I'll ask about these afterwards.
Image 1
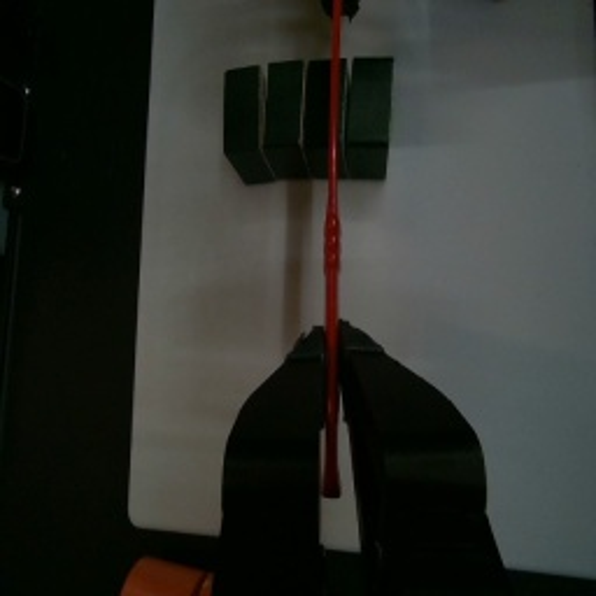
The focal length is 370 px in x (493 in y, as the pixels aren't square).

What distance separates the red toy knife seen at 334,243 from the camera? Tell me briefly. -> Estimated at 127 mm.
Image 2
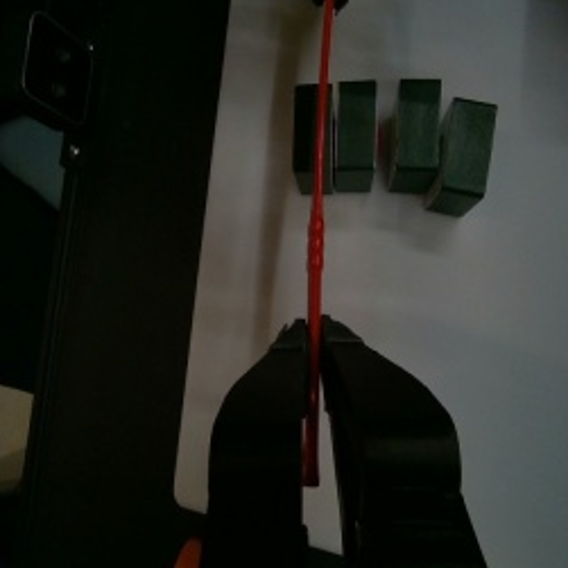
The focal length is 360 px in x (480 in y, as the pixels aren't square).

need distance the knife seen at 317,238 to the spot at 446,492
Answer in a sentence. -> That's roughly 74 mm.
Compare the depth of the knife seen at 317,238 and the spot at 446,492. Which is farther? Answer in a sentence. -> The knife seen at 317,238 lies farther out.
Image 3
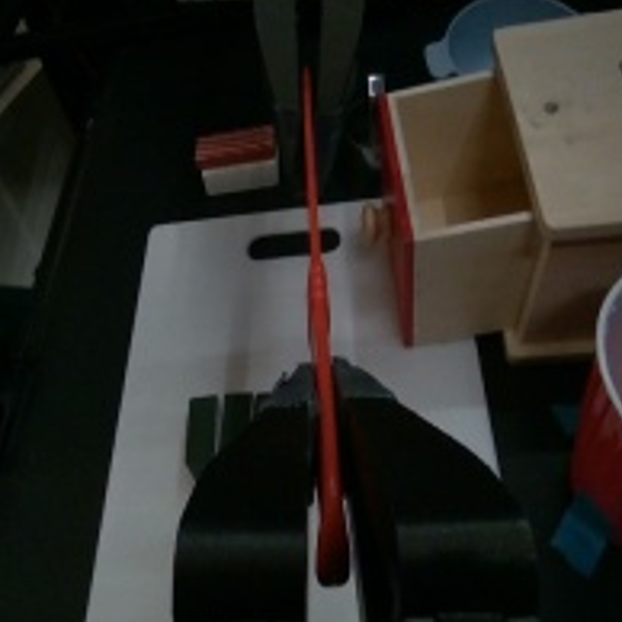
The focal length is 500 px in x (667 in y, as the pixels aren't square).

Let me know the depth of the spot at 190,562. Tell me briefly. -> Around 70 mm.
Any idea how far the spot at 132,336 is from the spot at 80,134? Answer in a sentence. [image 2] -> It comes to 111 mm.
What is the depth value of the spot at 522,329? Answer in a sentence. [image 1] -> The camera is 186 mm from the spot at 522,329.
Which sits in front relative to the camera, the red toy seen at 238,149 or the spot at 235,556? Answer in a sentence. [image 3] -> The closer one is the spot at 235,556.
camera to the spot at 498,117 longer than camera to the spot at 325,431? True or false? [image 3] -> true
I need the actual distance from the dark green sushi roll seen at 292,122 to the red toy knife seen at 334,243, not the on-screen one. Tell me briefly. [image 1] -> Roughly 74 mm in a straight line.
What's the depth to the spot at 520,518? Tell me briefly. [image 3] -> Roughly 75 mm from the viewpoint.
